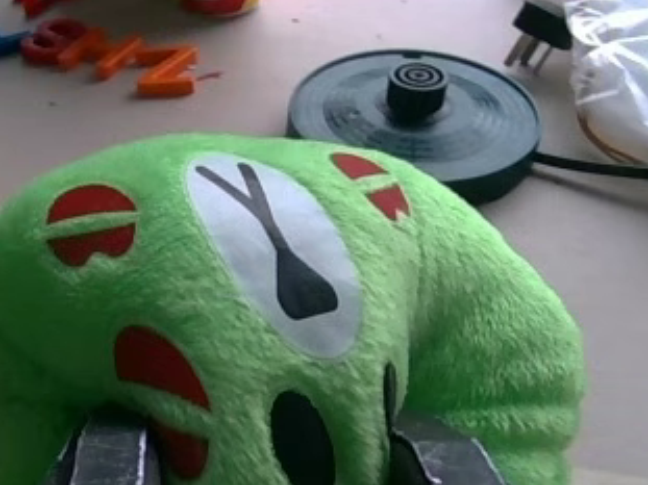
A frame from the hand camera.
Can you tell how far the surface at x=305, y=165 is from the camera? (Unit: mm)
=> 106 millimetres
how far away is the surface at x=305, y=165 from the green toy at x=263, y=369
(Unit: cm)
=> 3.7 centimetres
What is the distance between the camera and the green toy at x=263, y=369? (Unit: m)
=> 0.076 metres
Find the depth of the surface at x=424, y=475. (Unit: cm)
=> 7.5 centimetres
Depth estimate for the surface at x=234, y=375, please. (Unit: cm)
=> 7.5 centimetres
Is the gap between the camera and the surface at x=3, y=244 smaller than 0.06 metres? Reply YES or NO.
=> NO
